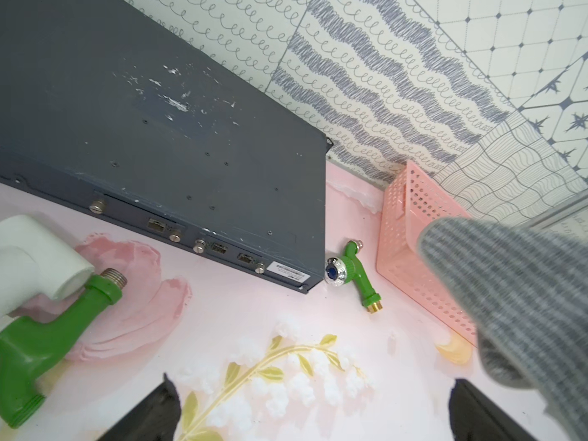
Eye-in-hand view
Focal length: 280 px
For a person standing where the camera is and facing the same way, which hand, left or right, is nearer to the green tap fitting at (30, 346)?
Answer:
left
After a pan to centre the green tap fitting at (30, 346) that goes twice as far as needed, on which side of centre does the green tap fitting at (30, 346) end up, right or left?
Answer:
right
